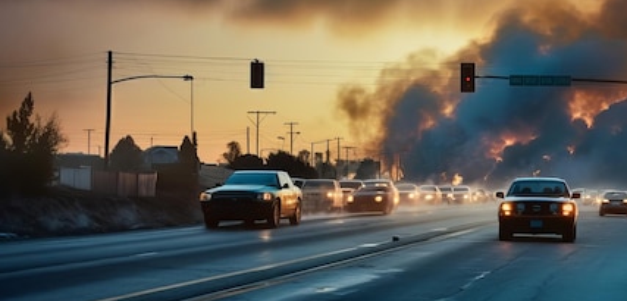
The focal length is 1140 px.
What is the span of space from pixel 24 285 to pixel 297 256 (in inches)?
307

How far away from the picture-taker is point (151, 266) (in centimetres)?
2072

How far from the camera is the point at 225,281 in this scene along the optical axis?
17660mm

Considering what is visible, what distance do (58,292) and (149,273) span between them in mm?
3351

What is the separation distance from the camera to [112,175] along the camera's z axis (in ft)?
182

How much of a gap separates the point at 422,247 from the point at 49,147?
24038 mm

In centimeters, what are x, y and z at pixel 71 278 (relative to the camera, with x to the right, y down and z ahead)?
(-381, 201, 1815)

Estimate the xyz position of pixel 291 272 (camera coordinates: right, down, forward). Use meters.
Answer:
(-0.37, 2.08, 19.56)

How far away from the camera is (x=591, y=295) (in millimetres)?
16150

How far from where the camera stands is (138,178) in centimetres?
5858

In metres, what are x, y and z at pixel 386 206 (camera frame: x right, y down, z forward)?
(3.67, 2.79, 56.84)

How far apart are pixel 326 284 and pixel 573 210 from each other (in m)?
14.6

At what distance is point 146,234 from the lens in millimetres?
35590

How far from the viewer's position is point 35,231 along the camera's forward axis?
3910 cm

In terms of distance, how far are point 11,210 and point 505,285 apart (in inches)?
1081

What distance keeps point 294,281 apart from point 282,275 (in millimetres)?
956

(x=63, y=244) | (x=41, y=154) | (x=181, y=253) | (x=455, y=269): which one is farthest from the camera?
(x=41, y=154)

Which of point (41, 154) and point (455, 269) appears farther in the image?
point (41, 154)

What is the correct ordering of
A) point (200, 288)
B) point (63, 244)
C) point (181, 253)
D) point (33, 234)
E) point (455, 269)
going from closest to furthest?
point (200, 288)
point (455, 269)
point (181, 253)
point (63, 244)
point (33, 234)

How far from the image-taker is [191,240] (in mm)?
30395

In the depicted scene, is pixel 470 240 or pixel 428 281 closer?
pixel 428 281

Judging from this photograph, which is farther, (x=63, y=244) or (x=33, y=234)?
(x=33, y=234)

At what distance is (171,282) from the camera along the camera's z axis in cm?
1738
